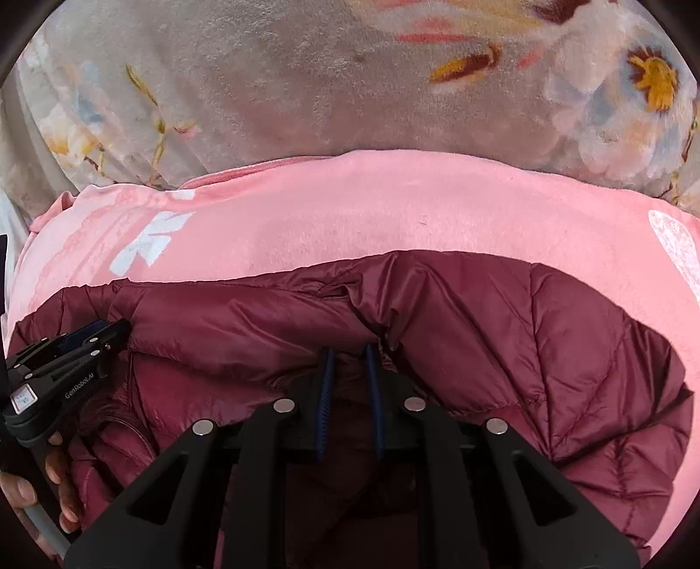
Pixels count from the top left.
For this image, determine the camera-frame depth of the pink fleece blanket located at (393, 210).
The depth is 6.4 inches.

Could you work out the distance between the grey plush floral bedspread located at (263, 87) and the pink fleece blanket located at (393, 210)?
About 5.7 inches apart.

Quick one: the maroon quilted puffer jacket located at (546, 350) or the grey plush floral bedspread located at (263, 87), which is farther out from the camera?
The grey plush floral bedspread is further.

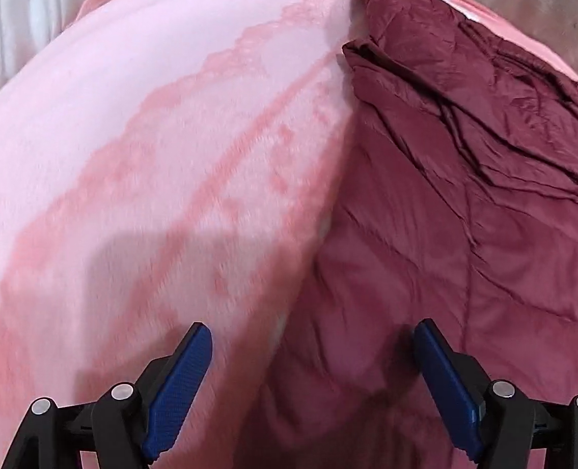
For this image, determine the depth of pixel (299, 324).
The depth is 4.5 inches.

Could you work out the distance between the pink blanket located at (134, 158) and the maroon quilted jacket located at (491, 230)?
About 7.4 inches apart.

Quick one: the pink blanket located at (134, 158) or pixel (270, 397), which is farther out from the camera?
The pink blanket located at (134, 158) is further.

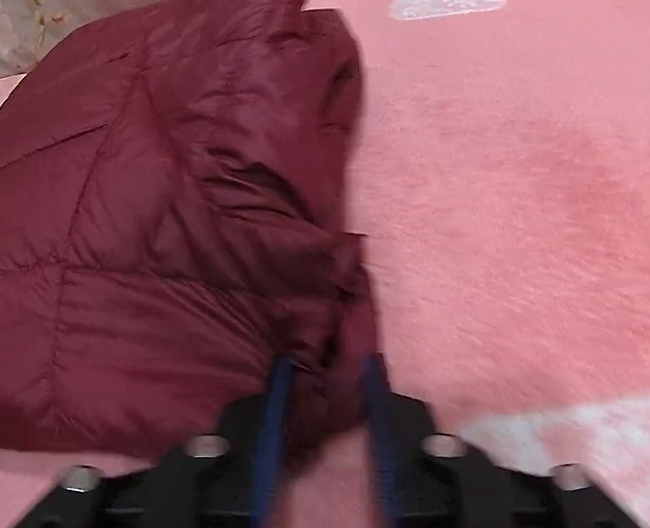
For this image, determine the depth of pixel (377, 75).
The depth is 10.6 inches.

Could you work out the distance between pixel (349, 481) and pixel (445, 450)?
About 2.1 inches apart.

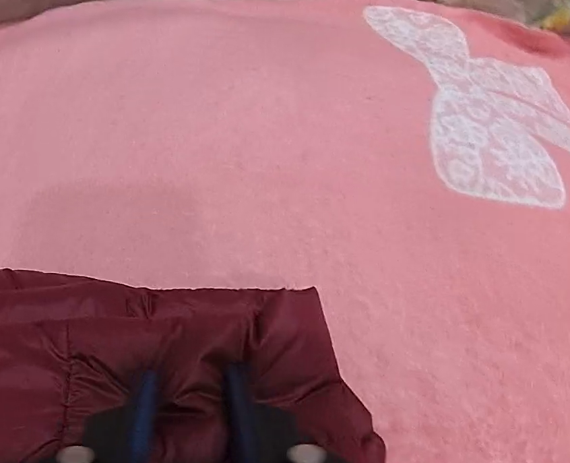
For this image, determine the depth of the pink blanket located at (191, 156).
The depth is 8.8 inches.

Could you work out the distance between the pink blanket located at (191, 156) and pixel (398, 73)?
About 7.4 inches apart.

